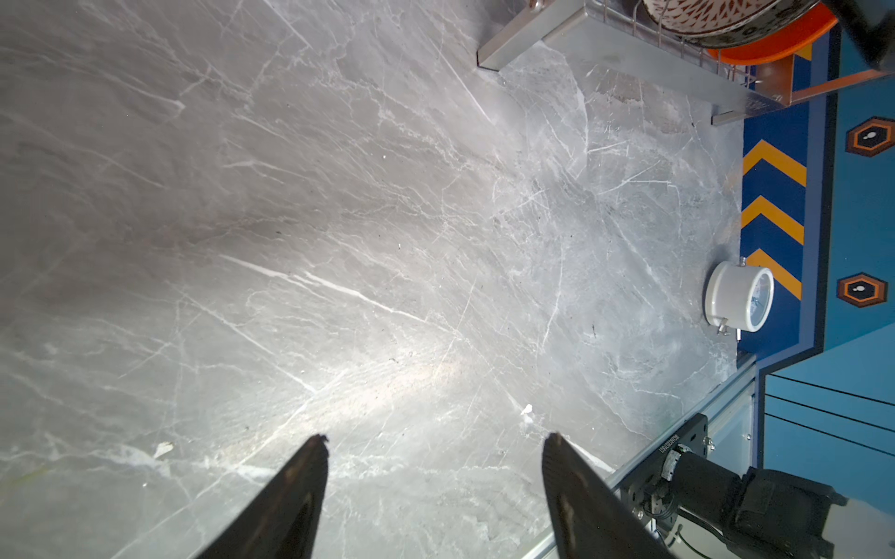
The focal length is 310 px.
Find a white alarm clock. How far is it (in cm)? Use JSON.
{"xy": [740, 296], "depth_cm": 40.0}
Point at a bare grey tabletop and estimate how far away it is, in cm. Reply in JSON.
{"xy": [340, 241], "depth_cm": 18.4}
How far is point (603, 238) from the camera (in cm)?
31.2
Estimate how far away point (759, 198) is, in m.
0.520
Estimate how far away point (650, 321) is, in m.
0.370
